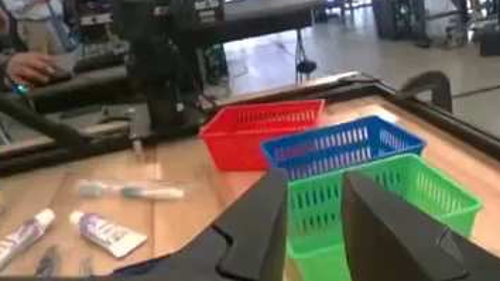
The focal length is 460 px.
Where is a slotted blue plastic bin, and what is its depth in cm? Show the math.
Position in the image: (312, 153)
Edges: (268, 161), (408, 132)
Size in the image = √((408 - 268)² + (161 - 132)²) = 143 px
Physical size ≈ 15.9 cm
Distance = focal length × physical size / size in the image = 460 × 15.9 / 143 = 51.1 cm
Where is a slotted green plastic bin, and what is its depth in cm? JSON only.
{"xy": [403, 174], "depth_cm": 43.1}
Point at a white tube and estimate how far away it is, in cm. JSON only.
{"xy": [105, 233], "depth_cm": 47.0}
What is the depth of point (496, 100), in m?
3.027
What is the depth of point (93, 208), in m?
0.553
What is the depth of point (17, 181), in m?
0.679
